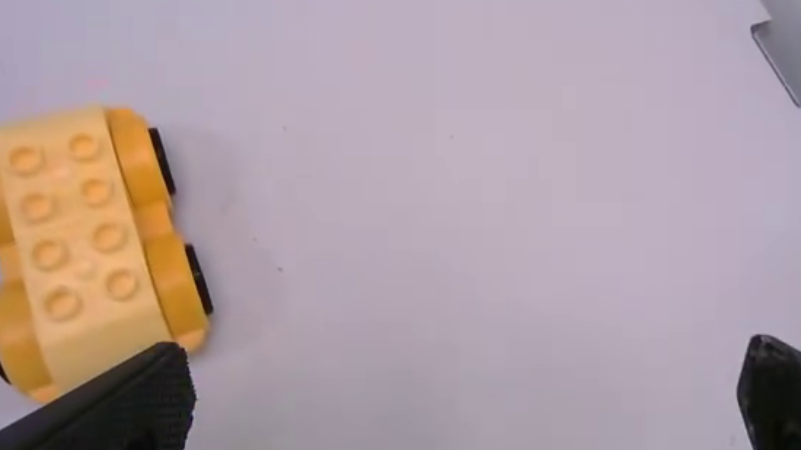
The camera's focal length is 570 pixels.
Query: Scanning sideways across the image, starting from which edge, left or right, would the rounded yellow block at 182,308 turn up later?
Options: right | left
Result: right
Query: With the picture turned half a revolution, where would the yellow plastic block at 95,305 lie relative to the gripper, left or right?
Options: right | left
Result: right
